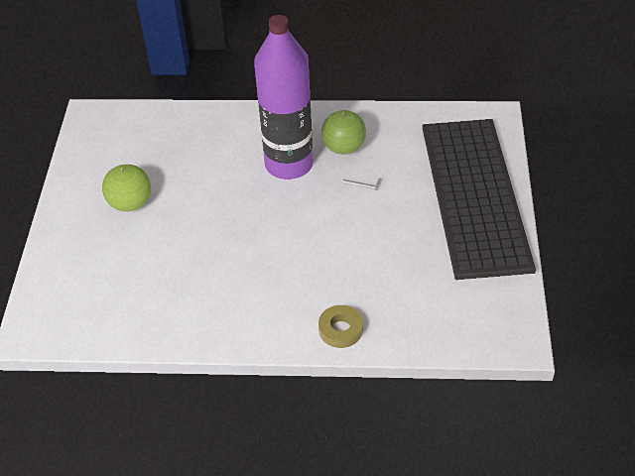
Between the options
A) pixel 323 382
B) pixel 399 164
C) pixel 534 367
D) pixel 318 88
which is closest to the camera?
pixel 534 367

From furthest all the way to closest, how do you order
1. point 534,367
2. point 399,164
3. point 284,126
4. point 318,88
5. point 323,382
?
point 318,88
point 323,382
point 399,164
point 284,126
point 534,367

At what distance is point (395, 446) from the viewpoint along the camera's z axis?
2283 millimetres

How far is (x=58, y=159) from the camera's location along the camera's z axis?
6.032ft

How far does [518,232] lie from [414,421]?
79.4 cm

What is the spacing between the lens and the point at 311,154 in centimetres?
177.8

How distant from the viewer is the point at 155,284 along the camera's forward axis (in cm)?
164.1

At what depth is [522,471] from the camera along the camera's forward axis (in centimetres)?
223.3

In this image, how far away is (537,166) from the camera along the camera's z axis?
9.336 feet

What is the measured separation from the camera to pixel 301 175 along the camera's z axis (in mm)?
1787

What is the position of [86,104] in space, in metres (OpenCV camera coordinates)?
(-0.442, -0.255, 1.934)

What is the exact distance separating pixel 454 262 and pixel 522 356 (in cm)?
19.6

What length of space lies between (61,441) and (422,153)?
3.653 ft

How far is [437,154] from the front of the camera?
1.795 meters

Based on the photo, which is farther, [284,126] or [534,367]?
[284,126]

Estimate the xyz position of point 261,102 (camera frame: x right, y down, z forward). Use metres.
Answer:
(-0.093, -0.225, 1.675)

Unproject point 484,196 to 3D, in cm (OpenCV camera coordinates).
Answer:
(28.5, -7.0, 172.1)

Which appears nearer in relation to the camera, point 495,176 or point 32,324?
point 32,324

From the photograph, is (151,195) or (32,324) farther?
(151,195)

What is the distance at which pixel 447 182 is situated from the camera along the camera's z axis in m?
1.745

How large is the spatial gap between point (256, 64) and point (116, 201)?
33.3 cm

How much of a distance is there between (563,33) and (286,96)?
1.844 m

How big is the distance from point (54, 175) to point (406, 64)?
5.225 ft
